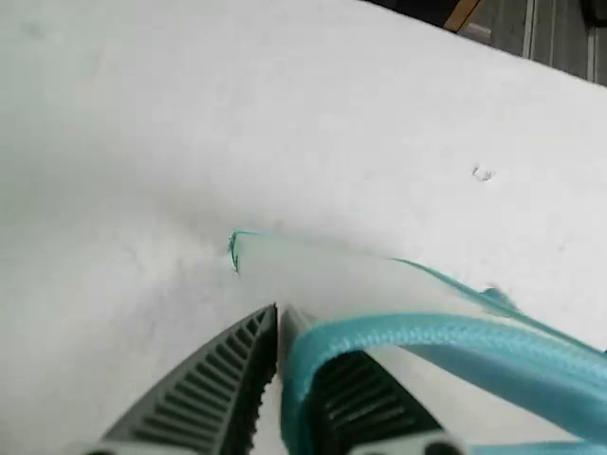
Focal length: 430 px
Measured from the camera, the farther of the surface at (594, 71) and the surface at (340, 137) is the surface at (594, 71).
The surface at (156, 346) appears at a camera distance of 30.7 cm.
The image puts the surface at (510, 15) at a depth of 147.5 cm.
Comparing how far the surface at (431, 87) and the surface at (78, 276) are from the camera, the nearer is the surface at (78, 276).
